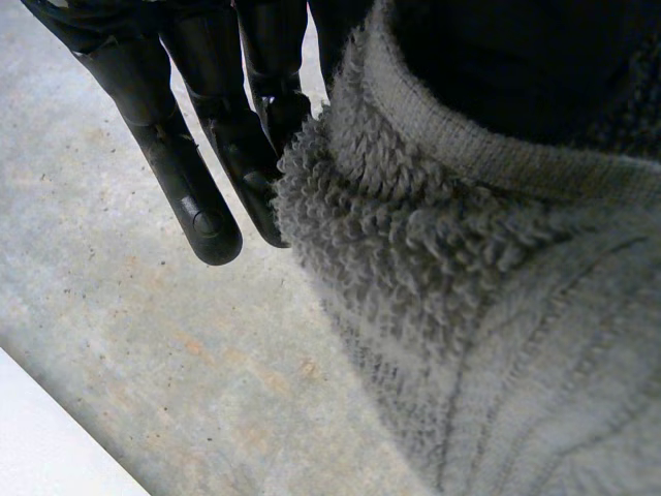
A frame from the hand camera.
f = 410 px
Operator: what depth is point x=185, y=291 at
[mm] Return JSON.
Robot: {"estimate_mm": 743}
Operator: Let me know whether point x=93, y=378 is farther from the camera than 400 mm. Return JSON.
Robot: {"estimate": true}
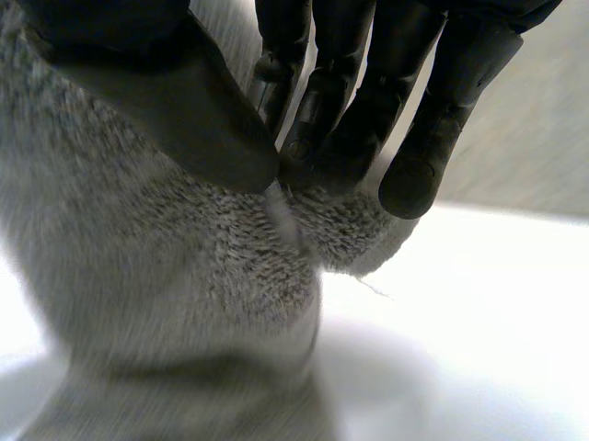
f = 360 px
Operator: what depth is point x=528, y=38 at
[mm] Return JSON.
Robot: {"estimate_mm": 520}
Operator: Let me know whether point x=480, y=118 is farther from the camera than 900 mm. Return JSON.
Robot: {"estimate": false}
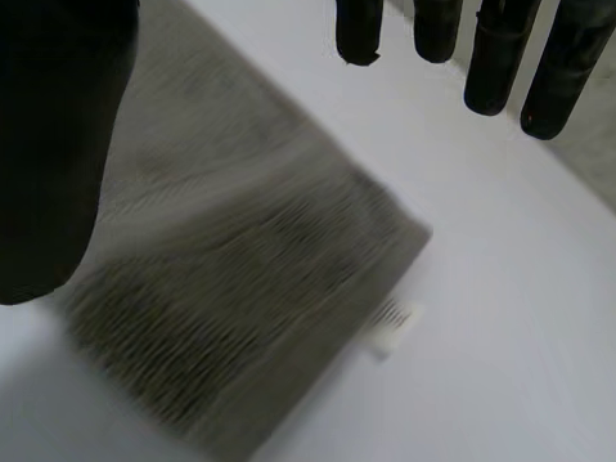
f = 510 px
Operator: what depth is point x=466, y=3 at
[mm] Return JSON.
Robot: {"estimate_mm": 605}
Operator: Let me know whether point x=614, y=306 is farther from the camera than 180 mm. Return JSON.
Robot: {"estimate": true}
